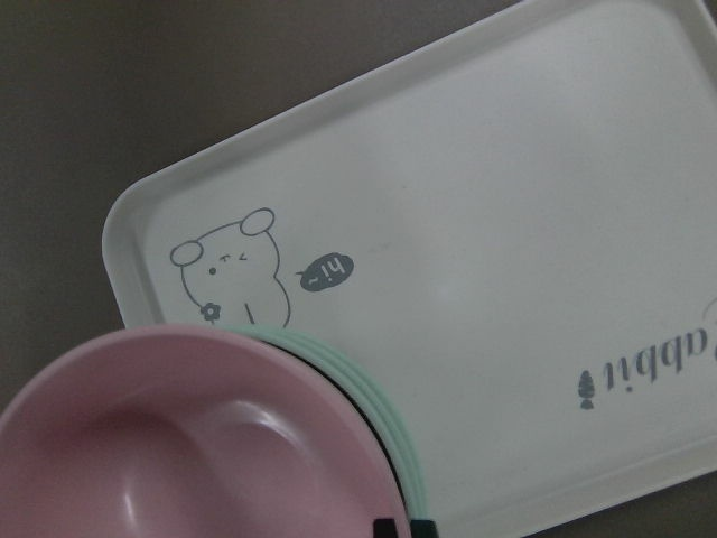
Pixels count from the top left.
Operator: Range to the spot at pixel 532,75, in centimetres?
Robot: Around 24.6 cm.
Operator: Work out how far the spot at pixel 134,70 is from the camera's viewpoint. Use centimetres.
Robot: Approximately 28.1 cm.
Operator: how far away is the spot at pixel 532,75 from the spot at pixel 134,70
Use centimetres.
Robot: Looks like 20.8 cm.
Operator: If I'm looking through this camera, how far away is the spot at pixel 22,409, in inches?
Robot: About 6.8 in.
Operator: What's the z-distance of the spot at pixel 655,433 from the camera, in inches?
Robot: Somewhere near 8.9 in.
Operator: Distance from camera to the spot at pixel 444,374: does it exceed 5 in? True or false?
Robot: true
